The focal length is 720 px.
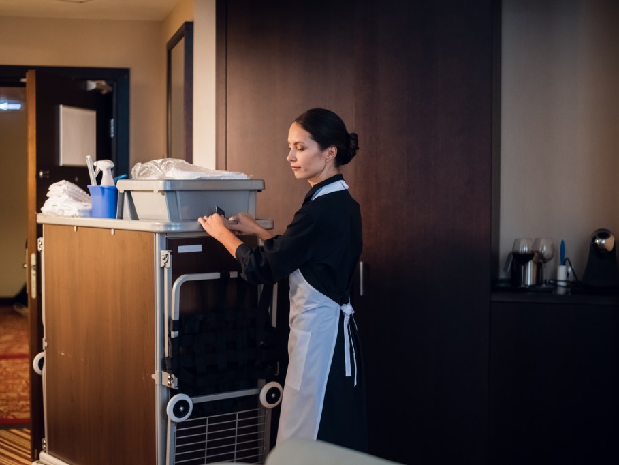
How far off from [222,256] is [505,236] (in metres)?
1.52

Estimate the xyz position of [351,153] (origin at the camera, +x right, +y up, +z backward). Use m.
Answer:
(0.13, 0.25, -2.25)

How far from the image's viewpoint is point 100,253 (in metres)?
2.54

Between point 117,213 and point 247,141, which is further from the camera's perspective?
point 247,141

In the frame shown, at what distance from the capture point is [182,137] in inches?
174

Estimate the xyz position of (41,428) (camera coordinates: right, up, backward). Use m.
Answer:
(-1.15, -0.84, -3.10)

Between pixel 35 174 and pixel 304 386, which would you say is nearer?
pixel 304 386

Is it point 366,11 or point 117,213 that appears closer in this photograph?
point 117,213

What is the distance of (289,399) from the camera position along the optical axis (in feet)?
7.14

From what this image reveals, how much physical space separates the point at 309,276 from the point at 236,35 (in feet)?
5.42

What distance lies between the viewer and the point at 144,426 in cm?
232

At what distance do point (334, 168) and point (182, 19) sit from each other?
9.10 feet

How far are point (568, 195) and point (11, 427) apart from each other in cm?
303

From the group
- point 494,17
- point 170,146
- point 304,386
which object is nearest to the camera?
point 304,386

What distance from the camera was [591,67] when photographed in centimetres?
316

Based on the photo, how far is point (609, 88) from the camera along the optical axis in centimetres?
314

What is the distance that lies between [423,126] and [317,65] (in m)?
0.56

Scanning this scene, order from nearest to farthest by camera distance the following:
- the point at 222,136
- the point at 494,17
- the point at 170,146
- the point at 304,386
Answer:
the point at 304,386 → the point at 494,17 → the point at 222,136 → the point at 170,146

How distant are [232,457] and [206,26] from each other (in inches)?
89.0

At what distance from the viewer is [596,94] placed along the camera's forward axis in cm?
315

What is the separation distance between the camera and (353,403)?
2.23 metres

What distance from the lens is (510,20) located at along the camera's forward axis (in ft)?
10.7

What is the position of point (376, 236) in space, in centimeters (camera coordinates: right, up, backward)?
(29, -2, -304)
